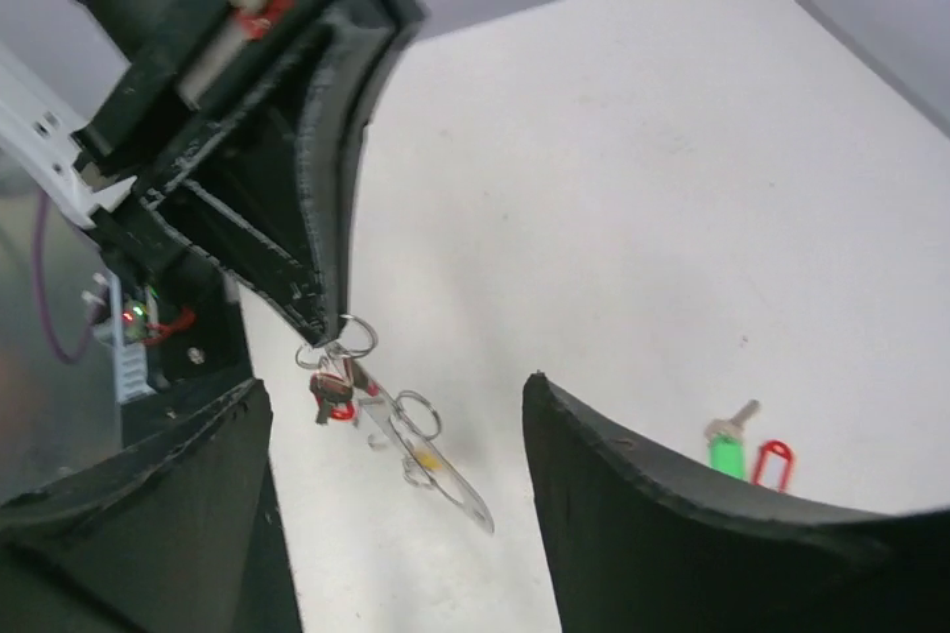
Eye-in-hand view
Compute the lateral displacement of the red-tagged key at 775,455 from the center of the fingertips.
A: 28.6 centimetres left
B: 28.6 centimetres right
B
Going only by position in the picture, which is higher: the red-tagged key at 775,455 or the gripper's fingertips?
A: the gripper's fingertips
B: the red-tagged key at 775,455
A
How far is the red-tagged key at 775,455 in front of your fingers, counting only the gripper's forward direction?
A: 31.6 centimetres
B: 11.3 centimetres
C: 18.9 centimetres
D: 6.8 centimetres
B
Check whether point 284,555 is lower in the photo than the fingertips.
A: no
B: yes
B
